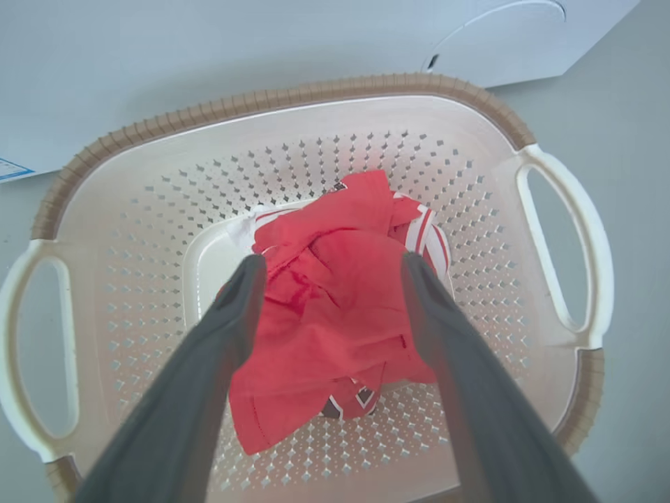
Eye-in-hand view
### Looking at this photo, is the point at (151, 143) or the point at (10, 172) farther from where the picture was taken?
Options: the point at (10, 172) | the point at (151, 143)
the point at (10, 172)

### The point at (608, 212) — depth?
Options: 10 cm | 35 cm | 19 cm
35 cm

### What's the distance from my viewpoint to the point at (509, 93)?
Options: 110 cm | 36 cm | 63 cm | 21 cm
36 cm

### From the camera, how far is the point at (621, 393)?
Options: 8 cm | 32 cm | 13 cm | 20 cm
32 cm

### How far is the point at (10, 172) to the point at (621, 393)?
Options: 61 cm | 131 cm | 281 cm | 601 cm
61 cm

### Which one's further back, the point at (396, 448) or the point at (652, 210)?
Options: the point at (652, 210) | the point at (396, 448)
the point at (652, 210)

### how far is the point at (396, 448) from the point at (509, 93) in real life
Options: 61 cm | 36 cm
36 cm

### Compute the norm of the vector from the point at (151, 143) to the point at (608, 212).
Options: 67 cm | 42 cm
42 cm

